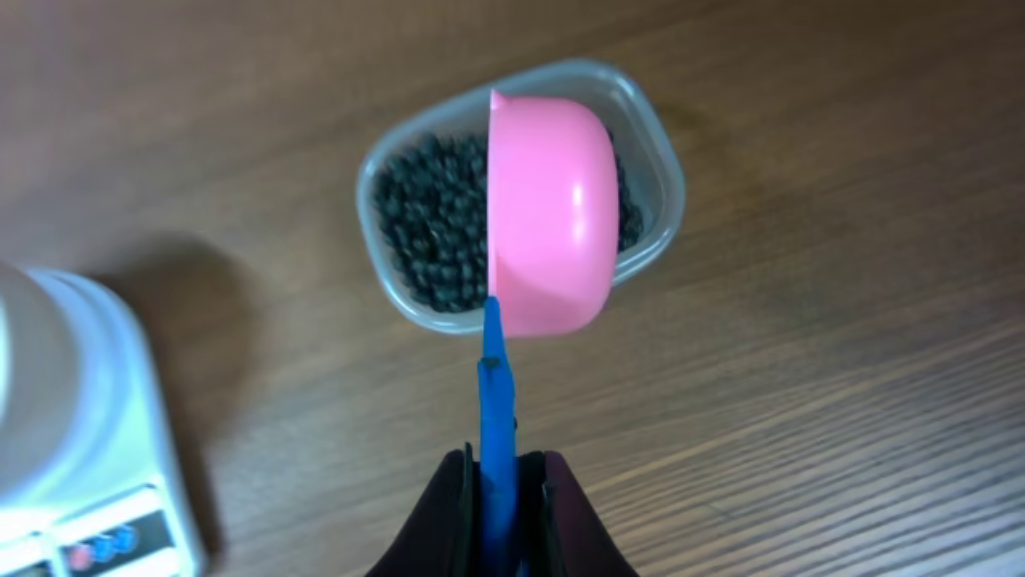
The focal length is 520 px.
Actual length of the pink scoop, please. Give it in metres. Format: JSON
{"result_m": 0.067}
Let me know the depth of the bowl at [588, 82]. Give it in metres. Format: JSON
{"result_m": 0.274}
Planning a pinch grasp on the pink scoop: how wide is it? Give it in metres. Format: JSON
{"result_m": 0.036}
For the log: distance between the pink scoop at [553, 189] and the small scale at [98, 520]? Give it in metres. Format: JSON
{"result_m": 0.341}
Camera-to-small scale range? Give it in metres. Format: JSON
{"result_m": 0.301}
